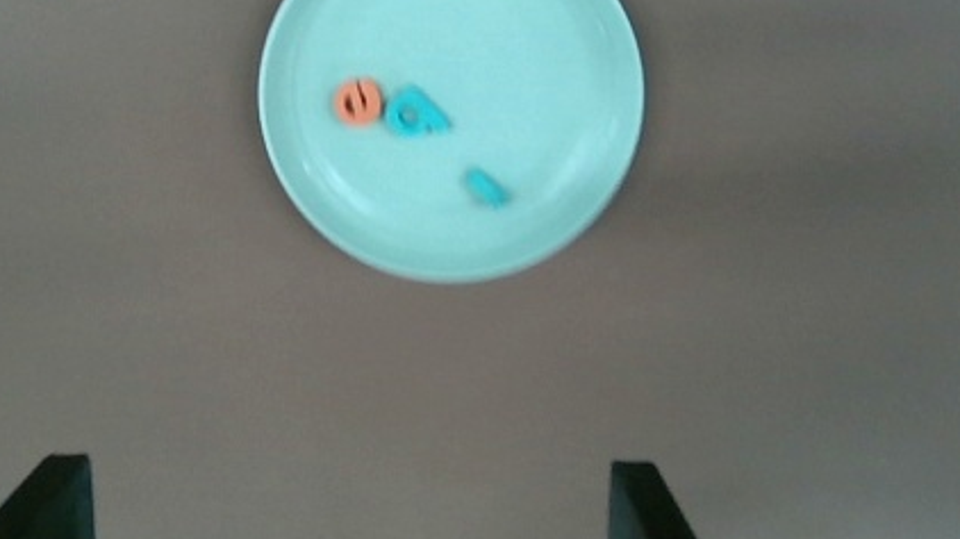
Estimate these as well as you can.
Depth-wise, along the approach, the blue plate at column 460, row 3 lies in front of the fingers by 12.2 in.
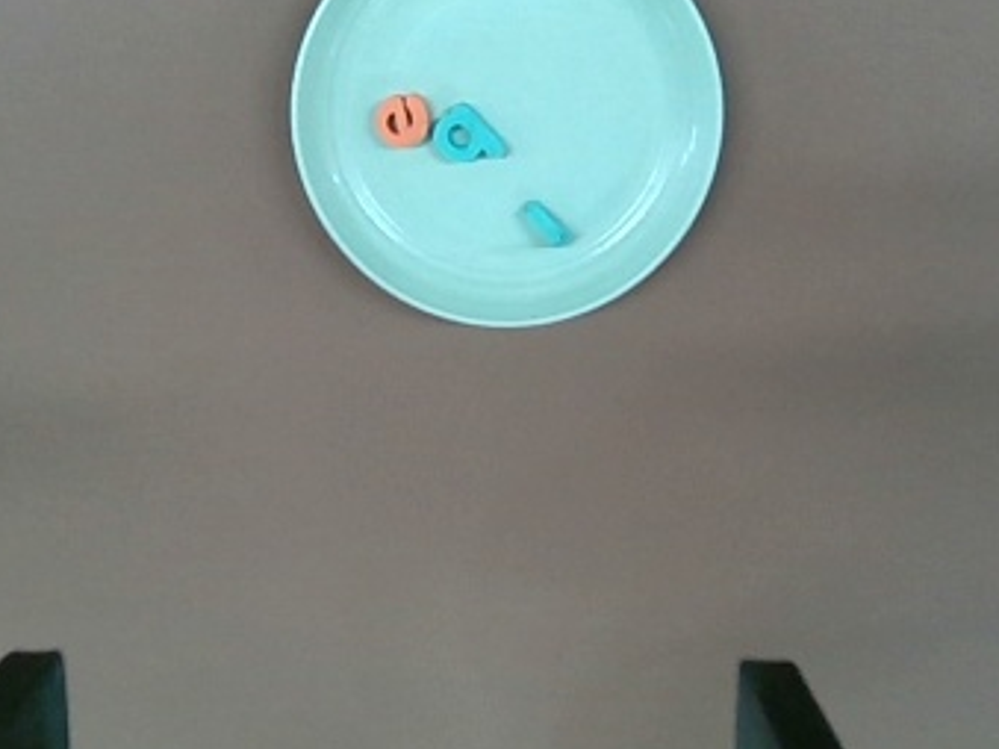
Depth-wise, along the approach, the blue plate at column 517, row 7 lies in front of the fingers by 15.2 in.
